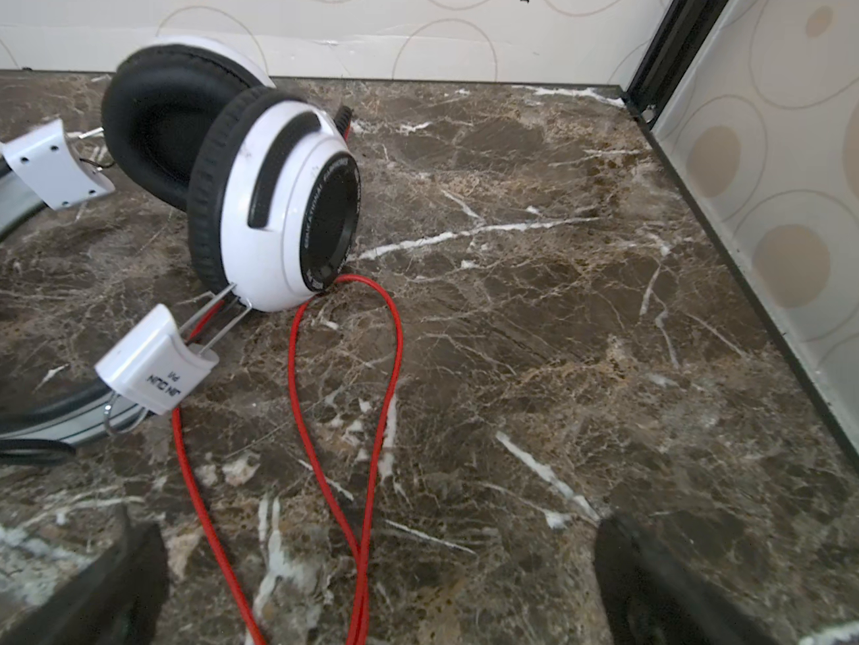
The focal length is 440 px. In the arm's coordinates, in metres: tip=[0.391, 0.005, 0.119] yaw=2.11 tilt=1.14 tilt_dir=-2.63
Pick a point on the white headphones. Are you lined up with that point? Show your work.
White headphones: pixel (228, 148)
Spot straight below the gripper: (366, 595)
Offset right in the picture ~ -0.062 m
Offset up in the picture ~ 0.138 m
Picture right, in the arm's axes = (cos(yaw), sin(yaw)) = (cos(2.11), sin(2.11)) = (-0.513, 0.858)
Picture up, in the arm's axes = (-sin(yaw), cos(yaw)) = (-0.858, -0.513)
Move = offset right * picture right + offset up * picture up = -0.062 * (-0.513, 0.858) + 0.138 * (-0.858, -0.513) = (-0.087, -0.124) m
Target = tip + move = (0.391, 0.005) + (-0.087, -0.124) = (0.304, -0.119) m
Length of the move = sqrt((-0.087)**2 + (-0.124)**2) = 0.151 m
Lined up (within 0.02 m)? 0.151 >= 0.02, so no
